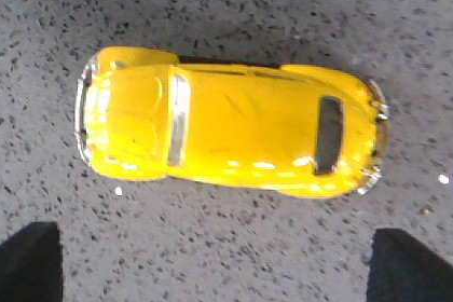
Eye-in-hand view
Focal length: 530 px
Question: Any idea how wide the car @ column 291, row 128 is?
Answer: 4.2 centimeters

